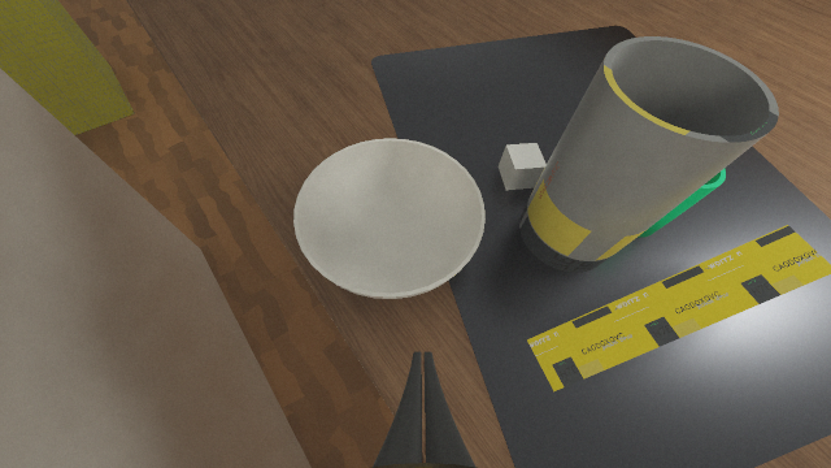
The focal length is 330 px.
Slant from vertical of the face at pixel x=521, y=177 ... 0°
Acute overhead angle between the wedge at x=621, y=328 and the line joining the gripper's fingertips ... 21°
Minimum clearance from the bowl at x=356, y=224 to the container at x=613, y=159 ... 45 millimetres
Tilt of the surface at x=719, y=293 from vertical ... 71°
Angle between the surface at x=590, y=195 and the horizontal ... 90°
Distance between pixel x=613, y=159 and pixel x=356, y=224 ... 213 millimetres
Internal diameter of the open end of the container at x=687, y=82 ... 84 millimetres
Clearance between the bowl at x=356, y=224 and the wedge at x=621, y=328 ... 82 millimetres
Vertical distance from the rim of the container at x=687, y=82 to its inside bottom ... 156 millimetres
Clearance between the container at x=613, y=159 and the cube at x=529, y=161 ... 12 millimetres
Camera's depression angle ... 60°
